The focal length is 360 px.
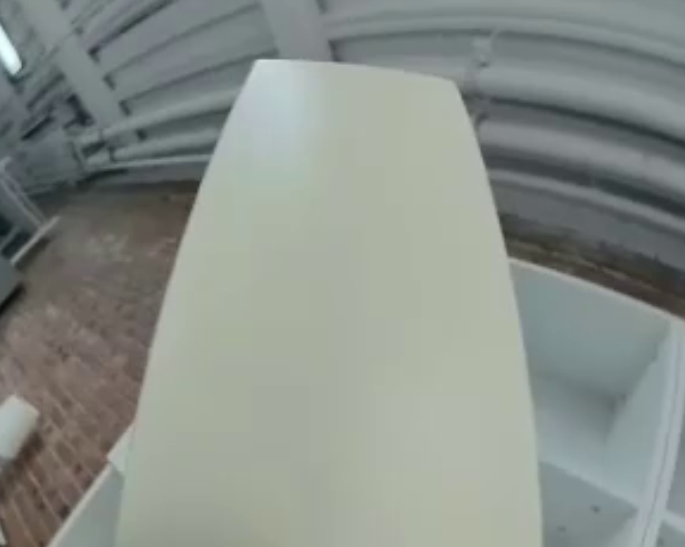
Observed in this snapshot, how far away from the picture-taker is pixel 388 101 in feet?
0.361

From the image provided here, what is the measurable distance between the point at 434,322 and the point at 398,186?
0.036 m

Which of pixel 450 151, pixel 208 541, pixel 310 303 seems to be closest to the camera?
pixel 208 541

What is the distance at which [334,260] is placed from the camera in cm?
7.3

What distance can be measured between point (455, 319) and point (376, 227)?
26 millimetres

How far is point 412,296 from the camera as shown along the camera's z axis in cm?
7.0

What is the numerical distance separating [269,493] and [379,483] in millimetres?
18

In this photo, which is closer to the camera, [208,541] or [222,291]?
[208,541]

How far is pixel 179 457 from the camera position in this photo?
5.0cm

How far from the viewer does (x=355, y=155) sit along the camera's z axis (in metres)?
0.093

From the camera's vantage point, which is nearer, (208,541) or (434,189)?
(208,541)

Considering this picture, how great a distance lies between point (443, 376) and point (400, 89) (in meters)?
0.094

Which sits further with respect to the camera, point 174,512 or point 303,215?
point 303,215

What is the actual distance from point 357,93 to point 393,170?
0.116ft

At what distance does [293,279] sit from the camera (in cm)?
7.0

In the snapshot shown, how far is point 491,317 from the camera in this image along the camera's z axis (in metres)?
0.069

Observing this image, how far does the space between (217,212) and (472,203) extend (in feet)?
0.192

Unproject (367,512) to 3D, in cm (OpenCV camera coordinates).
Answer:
(0.4, 3.6, 4.6)

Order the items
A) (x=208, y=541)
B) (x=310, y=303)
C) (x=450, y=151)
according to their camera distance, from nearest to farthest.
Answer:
(x=208, y=541), (x=310, y=303), (x=450, y=151)

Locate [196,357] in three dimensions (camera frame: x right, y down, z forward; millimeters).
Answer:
(-26, 14, 60)

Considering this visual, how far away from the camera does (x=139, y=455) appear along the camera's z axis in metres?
0.050

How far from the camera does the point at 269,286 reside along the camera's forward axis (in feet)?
0.226

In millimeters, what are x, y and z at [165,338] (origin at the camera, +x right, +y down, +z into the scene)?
(-33, 11, 62)
